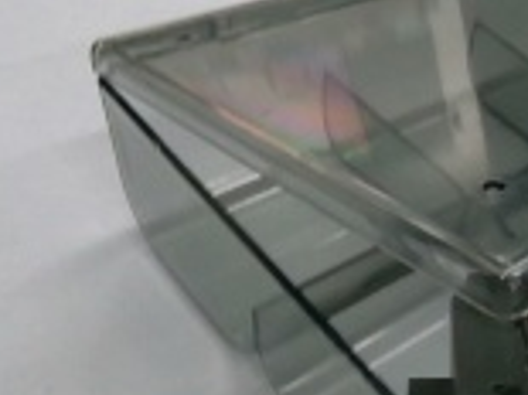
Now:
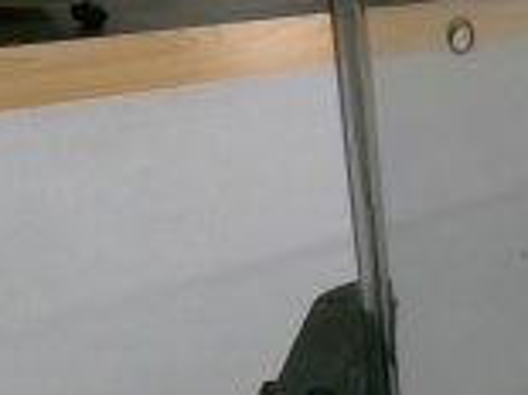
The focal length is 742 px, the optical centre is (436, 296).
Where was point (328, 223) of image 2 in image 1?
out of view
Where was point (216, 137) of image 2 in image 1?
out of view
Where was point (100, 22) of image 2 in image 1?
out of view
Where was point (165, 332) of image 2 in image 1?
out of view
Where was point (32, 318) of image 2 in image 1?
out of view
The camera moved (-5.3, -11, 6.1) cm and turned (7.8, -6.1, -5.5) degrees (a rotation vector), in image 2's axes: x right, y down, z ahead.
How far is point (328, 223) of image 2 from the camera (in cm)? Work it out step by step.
Match in image 1: out of view, so can't triangulate
Estimated depth ≈ 27.8 cm
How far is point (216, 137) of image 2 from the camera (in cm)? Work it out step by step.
Match in image 1: out of view, so can't triangulate
Estimated depth ≈ 30.6 cm
